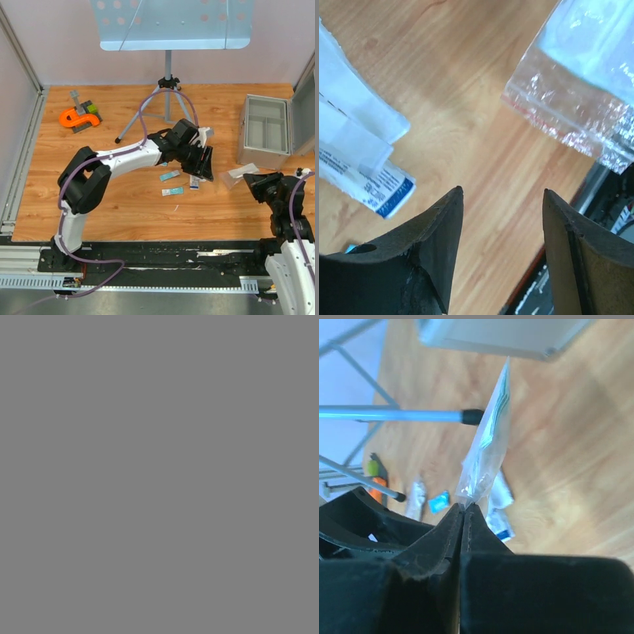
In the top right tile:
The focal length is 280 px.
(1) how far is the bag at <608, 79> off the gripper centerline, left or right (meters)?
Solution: 0.056 meters to the right.
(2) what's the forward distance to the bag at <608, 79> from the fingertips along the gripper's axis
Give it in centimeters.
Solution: Approximately 4.7 centimeters.
